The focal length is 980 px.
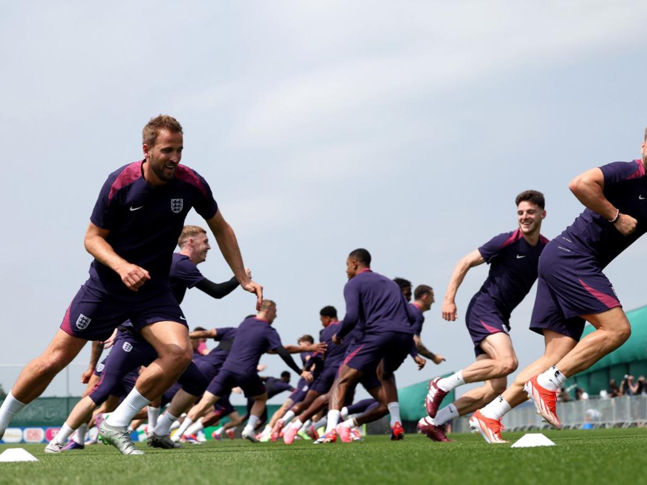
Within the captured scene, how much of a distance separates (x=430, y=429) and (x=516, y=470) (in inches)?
254

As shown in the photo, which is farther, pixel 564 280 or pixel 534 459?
pixel 564 280

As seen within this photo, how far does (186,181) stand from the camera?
24.7 ft

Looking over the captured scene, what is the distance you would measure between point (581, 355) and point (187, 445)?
8.39 m

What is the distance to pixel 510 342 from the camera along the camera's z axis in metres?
10.8

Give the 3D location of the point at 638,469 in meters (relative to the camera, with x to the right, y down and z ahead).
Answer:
(1.39, 1.00, 4.30)

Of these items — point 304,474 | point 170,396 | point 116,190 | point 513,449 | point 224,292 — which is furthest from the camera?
point 170,396

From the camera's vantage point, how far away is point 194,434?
18.8 metres

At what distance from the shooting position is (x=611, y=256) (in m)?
7.96

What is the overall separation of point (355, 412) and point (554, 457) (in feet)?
43.7

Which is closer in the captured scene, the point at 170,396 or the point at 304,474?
the point at 304,474

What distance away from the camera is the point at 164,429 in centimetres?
1213

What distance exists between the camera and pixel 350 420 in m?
13.6

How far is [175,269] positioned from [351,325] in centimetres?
284

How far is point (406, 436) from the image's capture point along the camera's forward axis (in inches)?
711

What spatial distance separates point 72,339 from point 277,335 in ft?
31.4

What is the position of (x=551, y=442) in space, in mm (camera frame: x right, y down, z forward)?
(1574, 1378, 6723)

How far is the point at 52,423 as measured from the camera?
34166 mm

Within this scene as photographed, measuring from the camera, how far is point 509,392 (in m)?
8.28

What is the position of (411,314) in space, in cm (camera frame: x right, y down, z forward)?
(127, 103, 1404)

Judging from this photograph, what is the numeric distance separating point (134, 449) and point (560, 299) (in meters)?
3.63

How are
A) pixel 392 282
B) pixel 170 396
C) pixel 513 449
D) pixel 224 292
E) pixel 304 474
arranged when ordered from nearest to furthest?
pixel 304 474 → pixel 513 449 → pixel 224 292 → pixel 392 282 → pixel 170 396

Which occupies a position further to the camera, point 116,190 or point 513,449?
point 116,190
